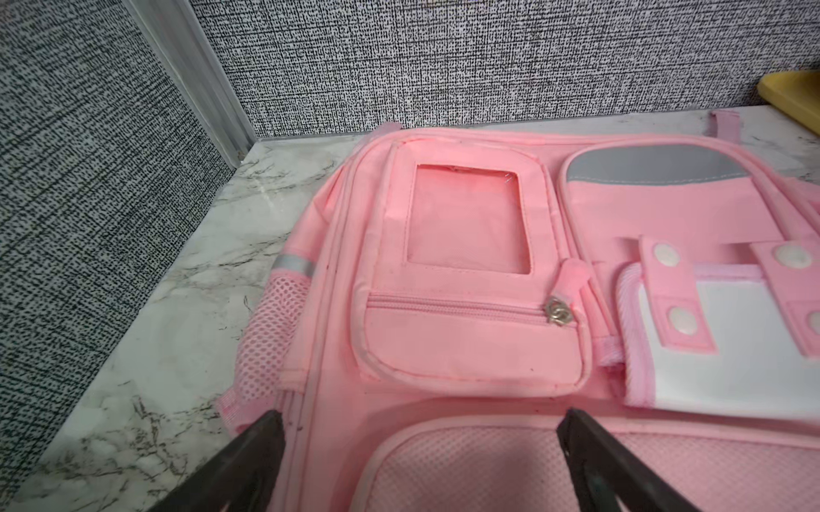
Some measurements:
Prompt: side-to-side offset of the zipper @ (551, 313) from fingertips
Round it.
Response: 6 cm to the right

Prompt: In the camera on the hand, the pink backpack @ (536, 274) is how much up or down from the gripper center line? Round it.
Response: 2 cm up

Prompt: What's the range from the camera to the pink backpack? Round it.
Response: 14 cm

Prompt: Tell me whether the jaws would still fall short of the zipper once pushed 2 cm along their axis. (Y/N)
Response: Y

Prompt: How far to the left or right of where the gripper is pointing is the pink backpack? Round it.
Response: 6 cm to the right

